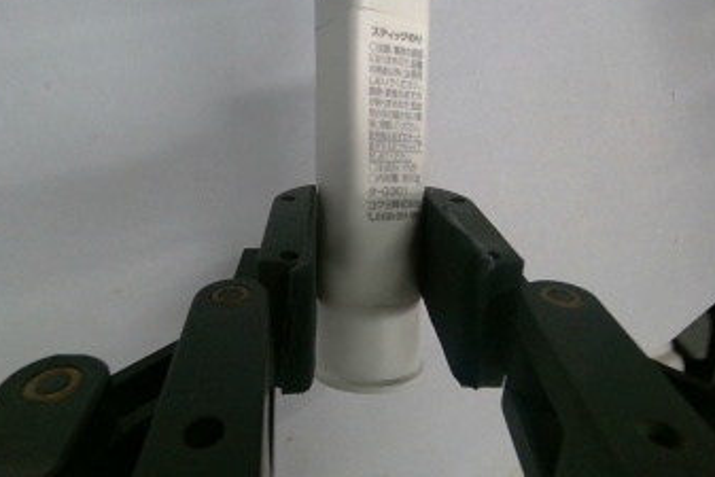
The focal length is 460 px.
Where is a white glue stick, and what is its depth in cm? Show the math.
Location: (372, 168)
Edge pixels: (317, 180), (423, 180)
Size in the image = 423 - 317 = 106 px
True size ≈ 2.2 cm
Distance from the camera = focal length × true size / size in the image = 460 × 2.2 / 106 = 9.5 cm
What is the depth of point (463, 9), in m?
0.17
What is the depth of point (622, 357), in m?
0.06
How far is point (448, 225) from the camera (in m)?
0.09
